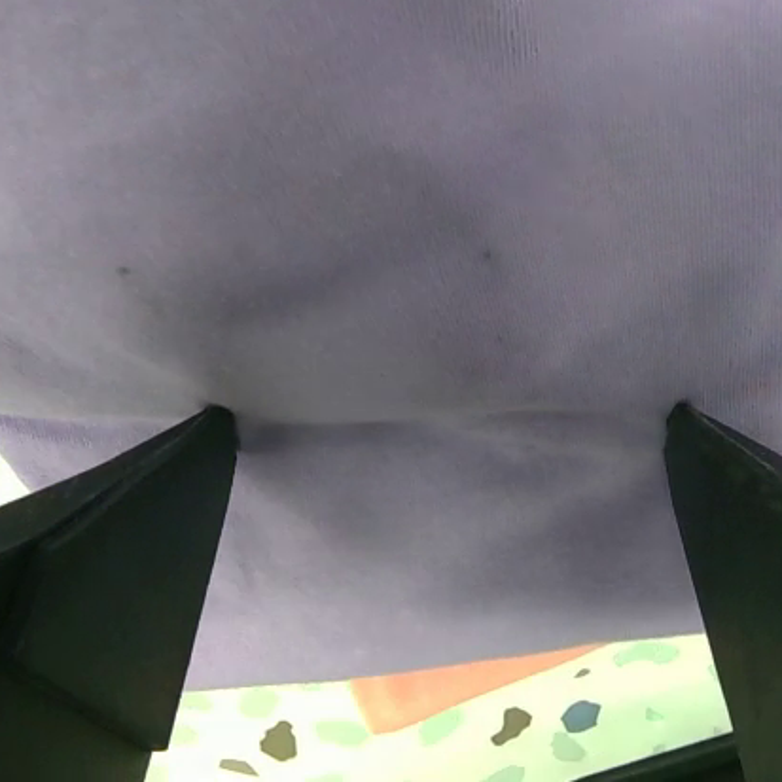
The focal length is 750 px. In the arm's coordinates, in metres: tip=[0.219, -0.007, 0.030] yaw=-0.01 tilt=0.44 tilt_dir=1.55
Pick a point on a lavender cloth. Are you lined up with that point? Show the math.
Lavender cloth: at (444, 175)
Going straight down, the gripper lands at: (449, 425)
Gap right in the image ≈ -0.001 m
Gap up in the image ≈ 0.051 m
Image right, in the arm's axes = (cos(yaw), sin(yaw)) = (cos(-0.01), sin(-0.01)) = (1.000, -0.010)
Image up, in the arm's axes = (-sin(yaw), cos(yaw)) = (0.010, 1.000)
Move = gap right × image right + gap up × image up = -0.001 × (1.000, -0.010) + 0.051 × (0.010, 1.000) = (0.000, 0.051) m
Goal = tip + move = (0.219, -0.007) + (0.000, 0.051) = (0.219, 0.044) m
Distance to move = √(0.000² + 0.051²) = 0.051 m
Lined up (within 0.02 m)? 0.051 ≥ 0.02, so no
